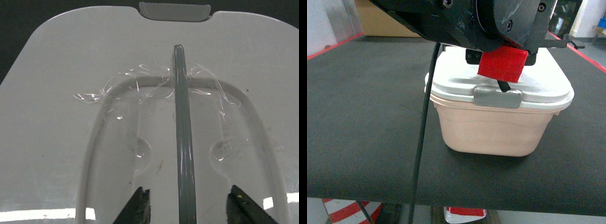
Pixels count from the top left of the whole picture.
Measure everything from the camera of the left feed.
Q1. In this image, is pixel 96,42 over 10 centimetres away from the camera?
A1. yes

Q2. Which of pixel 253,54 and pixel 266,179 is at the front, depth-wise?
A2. pixel 266,179

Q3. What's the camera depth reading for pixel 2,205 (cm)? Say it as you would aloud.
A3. twelve centimetres

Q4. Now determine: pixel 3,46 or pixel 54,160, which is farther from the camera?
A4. pixel 3,46

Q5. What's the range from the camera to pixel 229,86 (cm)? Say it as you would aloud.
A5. eighteen centimetres

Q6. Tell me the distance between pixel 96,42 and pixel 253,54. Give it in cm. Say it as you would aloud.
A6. eleven centimetres

